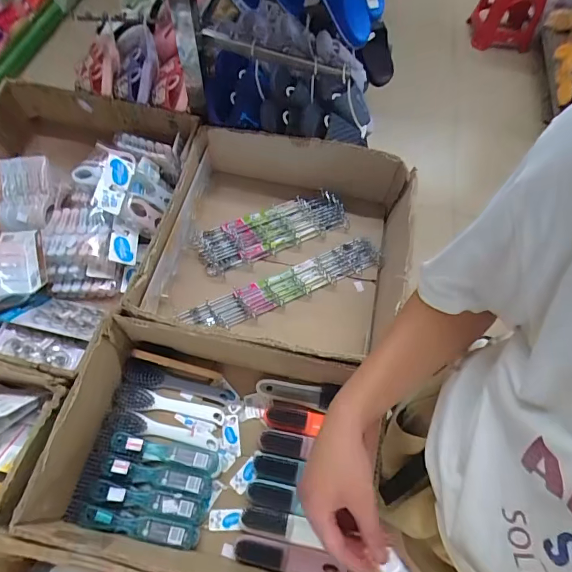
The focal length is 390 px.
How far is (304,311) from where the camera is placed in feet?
2.542

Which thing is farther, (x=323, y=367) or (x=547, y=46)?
(x=547, y=46)

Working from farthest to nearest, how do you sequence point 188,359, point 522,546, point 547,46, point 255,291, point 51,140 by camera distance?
point 547,46 > point 51,140 > point 255,291 > point 188,359 > point 522,546

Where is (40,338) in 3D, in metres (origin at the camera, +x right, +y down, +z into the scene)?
(-0.437, 0.094, 0.704)

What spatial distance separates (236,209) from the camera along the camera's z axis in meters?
0.920

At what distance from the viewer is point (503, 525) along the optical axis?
0.358m

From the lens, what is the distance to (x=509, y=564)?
34.5cm

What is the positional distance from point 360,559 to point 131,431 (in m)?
0.428

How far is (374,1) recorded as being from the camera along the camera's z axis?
69.9 cm

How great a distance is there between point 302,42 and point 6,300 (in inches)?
37.47

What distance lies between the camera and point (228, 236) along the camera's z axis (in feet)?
2.749

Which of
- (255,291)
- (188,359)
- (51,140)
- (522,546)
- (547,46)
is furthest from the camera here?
(547,46)

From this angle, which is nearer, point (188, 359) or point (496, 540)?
point (496, 540)

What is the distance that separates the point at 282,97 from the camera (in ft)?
3.017

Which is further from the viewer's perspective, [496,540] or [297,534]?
[297,534]

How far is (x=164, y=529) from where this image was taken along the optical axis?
0.584 m

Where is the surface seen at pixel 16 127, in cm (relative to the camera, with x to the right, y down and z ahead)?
(-61.1, -36.0, 89.5)

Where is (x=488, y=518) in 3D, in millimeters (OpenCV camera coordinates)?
(191, 220, 373)

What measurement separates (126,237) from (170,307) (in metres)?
0.165

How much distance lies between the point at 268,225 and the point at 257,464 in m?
0.468

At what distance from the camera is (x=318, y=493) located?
0.393m

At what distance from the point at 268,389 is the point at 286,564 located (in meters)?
0.259

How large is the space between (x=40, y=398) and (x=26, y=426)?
1.82 inches
